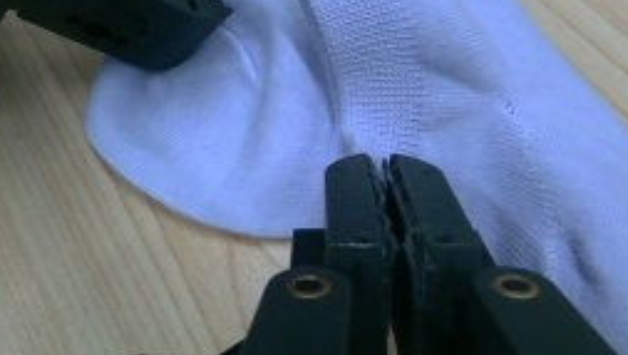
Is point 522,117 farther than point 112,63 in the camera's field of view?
No

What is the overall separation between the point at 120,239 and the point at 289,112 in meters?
0.05

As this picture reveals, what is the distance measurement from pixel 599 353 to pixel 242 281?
74 mm

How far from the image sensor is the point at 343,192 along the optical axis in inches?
3.43

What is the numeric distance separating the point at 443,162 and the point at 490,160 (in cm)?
1.0

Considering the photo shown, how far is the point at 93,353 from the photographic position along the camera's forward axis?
0.11m

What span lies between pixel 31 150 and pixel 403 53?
9.2 centimetres

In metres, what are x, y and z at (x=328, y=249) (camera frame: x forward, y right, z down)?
(0.075, 0.002, 0.010)

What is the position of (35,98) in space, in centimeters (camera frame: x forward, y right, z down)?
(13.9, -7.1, -2.0)

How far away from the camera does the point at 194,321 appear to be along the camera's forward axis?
112 millimetres

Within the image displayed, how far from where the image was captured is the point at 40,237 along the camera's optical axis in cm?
12.2

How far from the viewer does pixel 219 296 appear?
11.4 cm

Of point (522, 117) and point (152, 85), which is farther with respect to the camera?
point (152, 85)

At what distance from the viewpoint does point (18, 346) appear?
11.2cm

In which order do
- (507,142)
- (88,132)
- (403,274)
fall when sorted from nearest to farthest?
(403,274)
(507,142)
(88,132)

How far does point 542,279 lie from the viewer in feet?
0.23

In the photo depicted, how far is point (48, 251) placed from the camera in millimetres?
121

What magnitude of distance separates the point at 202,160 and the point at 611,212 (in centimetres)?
8.5

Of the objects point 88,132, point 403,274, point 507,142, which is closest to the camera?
point 403,274

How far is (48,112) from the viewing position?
0.14 metres

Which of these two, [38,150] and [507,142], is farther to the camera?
[38,150]

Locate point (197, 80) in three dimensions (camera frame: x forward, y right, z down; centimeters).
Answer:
(13.0, -2.8, -2.3)

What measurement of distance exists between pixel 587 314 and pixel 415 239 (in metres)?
0.03
